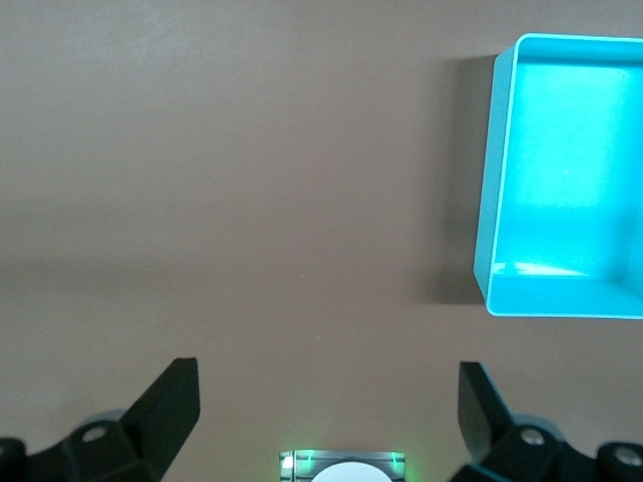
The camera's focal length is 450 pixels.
How far does the bin @ (494,184) sit to either side of the jaws?
=> 0.179 metres to the right
Should the gripper go up or down in the onboard camera view so it's aimed squarely at the bin @ (494,184)?
=> Up
Along the tool's pointing axis, how far past the tip is the bin @ (494,184)?
=> 0.395 metres
